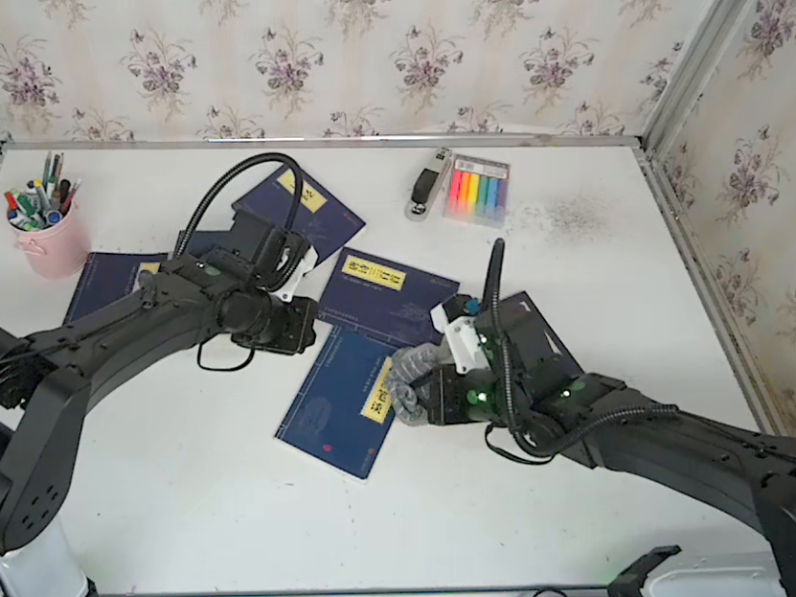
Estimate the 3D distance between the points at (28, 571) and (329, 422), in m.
0.431
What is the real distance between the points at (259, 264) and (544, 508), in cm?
46.4
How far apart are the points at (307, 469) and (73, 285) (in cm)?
43.9
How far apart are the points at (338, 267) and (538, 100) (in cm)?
49.5
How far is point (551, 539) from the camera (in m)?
0.830
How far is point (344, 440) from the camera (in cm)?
88.6
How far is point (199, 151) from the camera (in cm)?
125.0
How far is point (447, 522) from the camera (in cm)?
83.1
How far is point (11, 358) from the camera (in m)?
0.503
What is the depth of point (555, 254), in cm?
109.9
